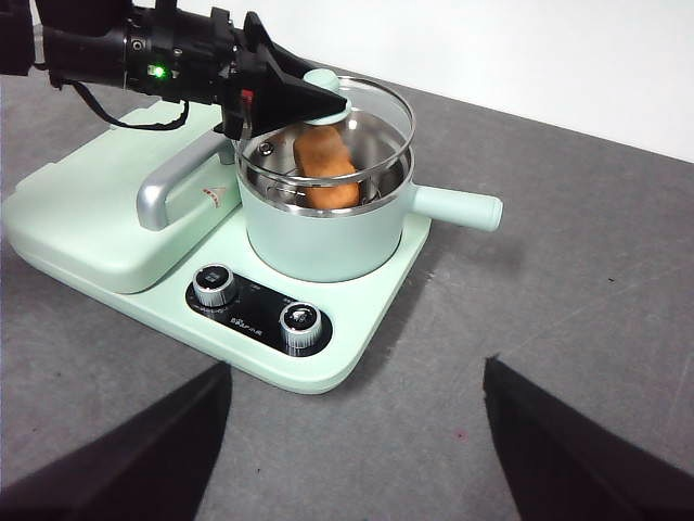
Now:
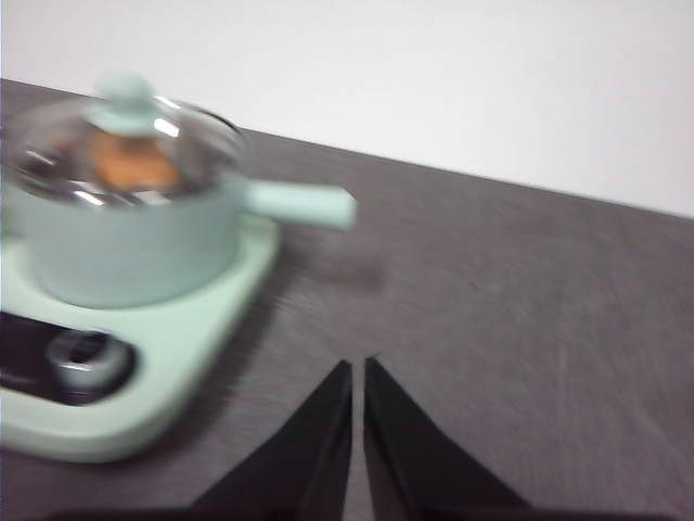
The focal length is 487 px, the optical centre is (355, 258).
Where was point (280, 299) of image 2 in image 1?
[429, 274]
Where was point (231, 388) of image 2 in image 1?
[389, 348]
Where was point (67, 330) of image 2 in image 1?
[282, 297]
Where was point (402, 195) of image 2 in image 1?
[554, 171]
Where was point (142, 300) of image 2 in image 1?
[331, 278]
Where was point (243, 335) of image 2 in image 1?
[398, 304]
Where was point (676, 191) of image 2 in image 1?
out of view
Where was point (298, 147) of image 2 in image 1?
[456, 108]
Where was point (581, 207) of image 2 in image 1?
out of view
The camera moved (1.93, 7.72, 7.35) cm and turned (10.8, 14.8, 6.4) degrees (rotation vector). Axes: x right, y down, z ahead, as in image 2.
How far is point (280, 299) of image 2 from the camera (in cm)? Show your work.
Match in image 1: (429, 274)
Lens distortion: small
With the camera's turn undone = (429, 274) rotated by (-10.8, -14.8, -6.4) degrees = (309, 366)
Parallax in y = 366 - 299 = 67 px
Pixels from centre = 366 - 258 = 108 px
Depth = (focal length * move down - pixels from centre * move ahead) / parallax = (487 * 7.72 - 108 * 7.35) / 67 = (3759.64 - 793.8) / 67 = 2965.84 / 67 = 44.3 cm
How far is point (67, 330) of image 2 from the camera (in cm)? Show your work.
Match in image 1: (282, 297)
Lens distortion: small
With the camera's turn undone = (282, 297) rotated by (-10.8, -14.8, -6.4) degrees = (151, 416)
Parallax in y = 416 - 330 = 86 px
Pixels from centre = 416 - 258 = 158 px
Depth = (focal length * move down - pixels from centre * move ahead) / parallax = (487 * 7.72 - 158 * 7.35) / 86 = (3759.64 - 1161.3) / 86 = 2598.34 / 86 = 30.2 cm
